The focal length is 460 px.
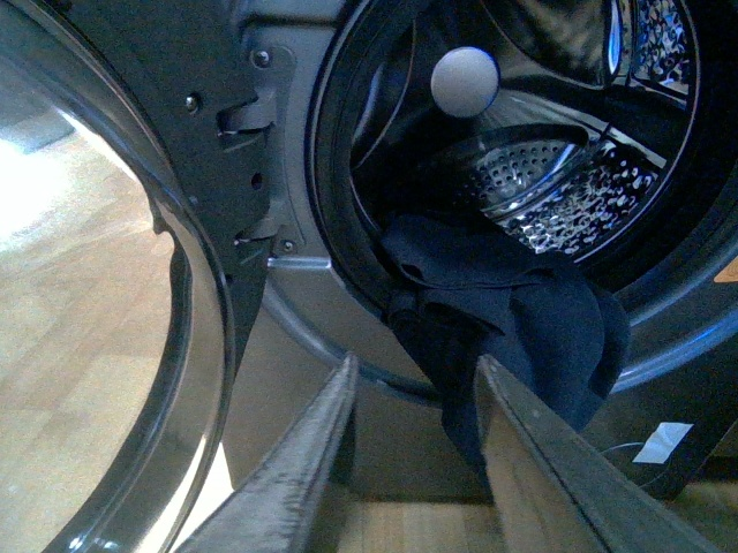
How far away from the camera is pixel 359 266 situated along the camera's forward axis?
1.370 ft

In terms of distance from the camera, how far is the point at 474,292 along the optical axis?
1.413ft

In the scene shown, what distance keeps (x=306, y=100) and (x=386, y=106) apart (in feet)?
1.415

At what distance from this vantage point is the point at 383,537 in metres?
0.589

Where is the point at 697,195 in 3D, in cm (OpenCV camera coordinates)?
(29.5, -7.9, 40.9)

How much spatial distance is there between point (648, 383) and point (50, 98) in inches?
21.78

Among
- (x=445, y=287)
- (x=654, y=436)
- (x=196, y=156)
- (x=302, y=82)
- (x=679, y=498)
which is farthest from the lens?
(x=679, y=498)

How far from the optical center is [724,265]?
41.1cm

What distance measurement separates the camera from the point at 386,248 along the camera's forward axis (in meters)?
0.422

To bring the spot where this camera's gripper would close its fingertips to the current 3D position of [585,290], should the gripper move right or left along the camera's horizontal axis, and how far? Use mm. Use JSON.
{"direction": "right", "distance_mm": 198}

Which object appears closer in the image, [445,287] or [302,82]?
[302,82]

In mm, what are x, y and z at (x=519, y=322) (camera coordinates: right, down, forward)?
(144, 37, 437)

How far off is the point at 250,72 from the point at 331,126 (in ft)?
0.218

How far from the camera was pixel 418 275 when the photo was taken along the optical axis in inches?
16.77

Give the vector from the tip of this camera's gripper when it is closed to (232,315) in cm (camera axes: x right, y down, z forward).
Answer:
(-7.9, -0.5, 13.4)

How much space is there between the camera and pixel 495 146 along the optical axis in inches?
30.75

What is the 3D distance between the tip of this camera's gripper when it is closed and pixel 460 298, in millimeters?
327

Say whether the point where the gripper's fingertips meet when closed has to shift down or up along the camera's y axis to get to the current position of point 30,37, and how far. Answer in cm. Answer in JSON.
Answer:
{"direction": "up", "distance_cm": 10.4}

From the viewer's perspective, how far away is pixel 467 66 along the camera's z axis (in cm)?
69.5

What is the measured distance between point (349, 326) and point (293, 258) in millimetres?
90

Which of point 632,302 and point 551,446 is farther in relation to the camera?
point 632,302

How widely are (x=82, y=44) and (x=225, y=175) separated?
11.5 cm

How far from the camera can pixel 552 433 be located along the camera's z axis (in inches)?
2.92

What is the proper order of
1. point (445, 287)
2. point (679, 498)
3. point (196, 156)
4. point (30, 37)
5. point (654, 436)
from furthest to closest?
1. point (679, 498)
2. point (654, 436)
3. point (445, 287)
4. point (196, 156)
5. point (30, 37)

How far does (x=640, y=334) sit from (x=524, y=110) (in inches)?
17.47

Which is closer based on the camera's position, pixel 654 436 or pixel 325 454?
pixel 325 454

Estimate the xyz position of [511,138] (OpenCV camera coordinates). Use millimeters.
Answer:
(242, -244, 775)
